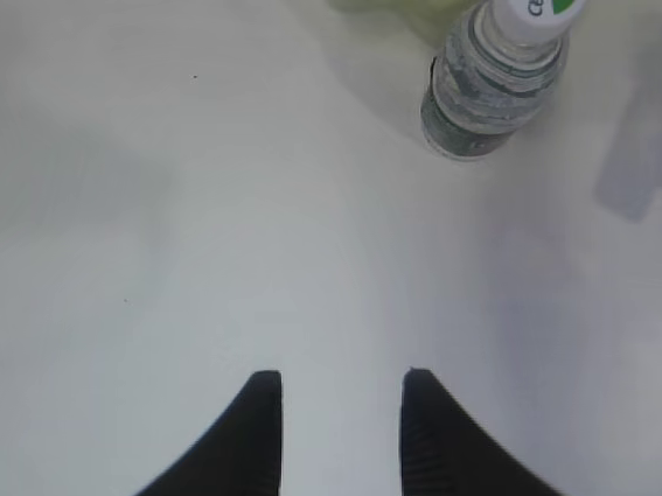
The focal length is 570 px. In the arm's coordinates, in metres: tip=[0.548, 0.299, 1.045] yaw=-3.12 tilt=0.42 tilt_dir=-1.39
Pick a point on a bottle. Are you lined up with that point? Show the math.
Bottle: at (492, 76)
Where the gripper would land: (362, 331)
Offset right in the image ≈ 0.059 m
Offset up in the image ≈ 0.124 m
Image right, in the arm's axes = (cos(yaw), sin(yaw)) = (cos(-3.12), sin(-3.12)) = (-1.000, -0.022)
Image up, in the arm's axes = (-sin(yaw), cos(yaw)) = (0.022, -1.000)
Move = offset right * image right + offset up * image up = 0.059 * (-1.000, -0.022) + 0.124 * (0.022, -1.000) = (-0.056, -0.125) m
Goal = tip + move = (0.548, 0.299) + (-0.056, -0.125) = (0.492, 0.174) m
Length of the move = sqrt((-0.056)^2 + (-0.125)^2) = 0.137 m
Lined up (within 0.02 m)? 0.137 >= 0.02, so no
